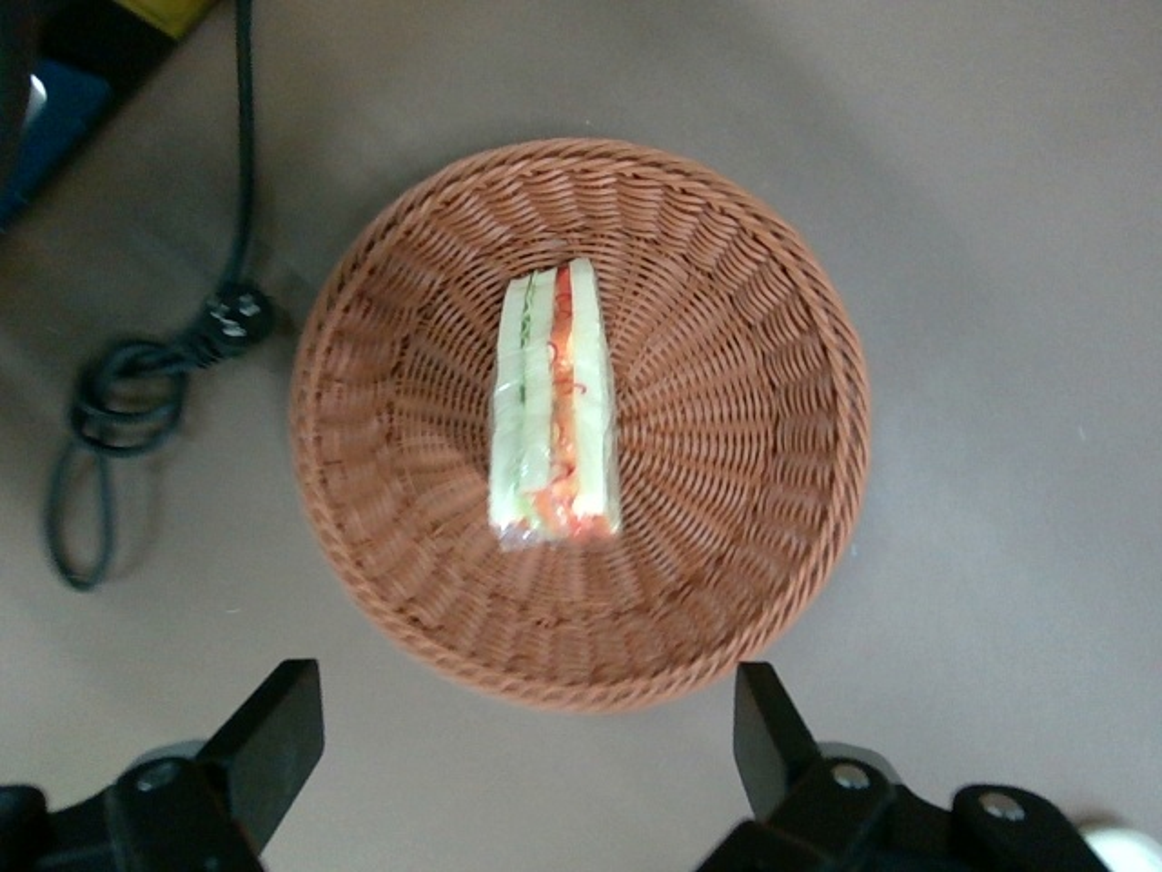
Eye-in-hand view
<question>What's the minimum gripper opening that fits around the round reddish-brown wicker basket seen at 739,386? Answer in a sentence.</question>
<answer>Measured across, the round reddish-brown wicker basket seen at 739,386 comes to 29.0cm.</answer>
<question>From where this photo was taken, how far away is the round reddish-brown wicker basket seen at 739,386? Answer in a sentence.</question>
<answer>The camera is separated from the round reddish-brown wicker basket seen at 739,386 by 38.5cm.</answer>
